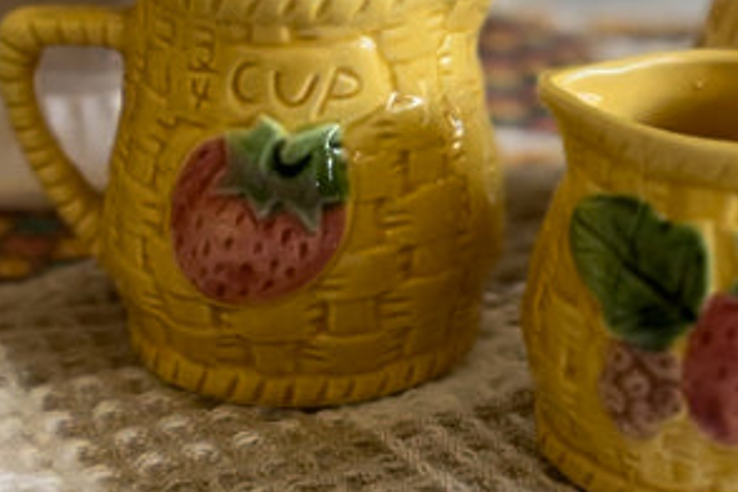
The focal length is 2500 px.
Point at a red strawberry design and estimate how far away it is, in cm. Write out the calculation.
Pixel: (259, 212)
Edge pixels: (194, 284), (337, 129)
Apparent size = √((337 − 194)² + (284 − 129)²) = 211 px
Actual size ≈ 3.1 cm
Distance from the camera = focal length × actual size ÷ apparent size = 2500 × 3.1 ÷ 211 = 36.7 cm
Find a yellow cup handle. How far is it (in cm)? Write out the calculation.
Pixel: (26, 101)
Edge pixels: (48, 3), (94, 252)
Apparent size = √((94 − 48)² + (252 − 3)²) = 253 px
Actual size ≈ 4.0 cm
Distance from the camera = focal length × actual size ÷ apparent size = 2500 × 4.0 ÷ 253 = 39.5 cm
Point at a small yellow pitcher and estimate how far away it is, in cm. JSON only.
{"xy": [289, 149], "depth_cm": 36.7}
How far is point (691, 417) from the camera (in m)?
0.341
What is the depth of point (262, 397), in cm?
38.0
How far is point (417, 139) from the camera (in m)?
0.377
